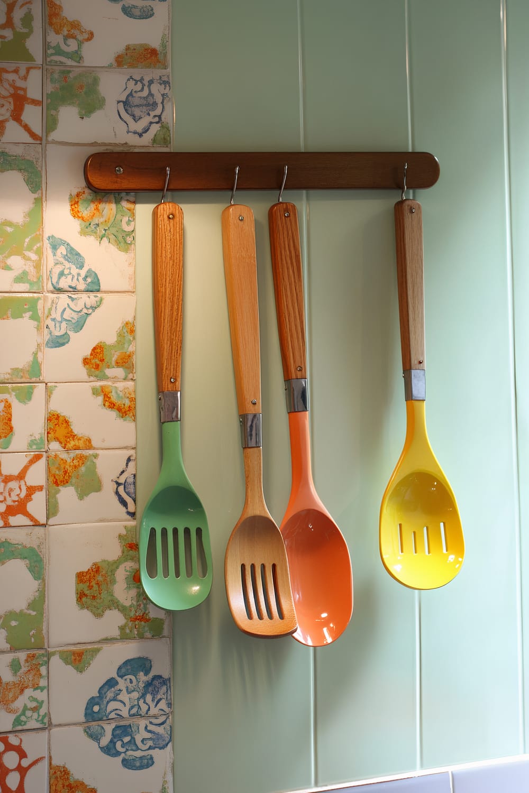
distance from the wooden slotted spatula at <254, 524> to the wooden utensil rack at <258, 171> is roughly 26.5 centimetres
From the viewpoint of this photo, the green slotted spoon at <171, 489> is 54.7 centimetres away.
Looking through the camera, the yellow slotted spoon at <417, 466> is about 57.5 centimetres away.
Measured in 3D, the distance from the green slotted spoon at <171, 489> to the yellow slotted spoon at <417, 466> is 18.8 centimetres.
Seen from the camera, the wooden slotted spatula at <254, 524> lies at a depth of 54.9 centimetres.
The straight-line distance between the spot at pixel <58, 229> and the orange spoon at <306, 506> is 27.7 centimetres.
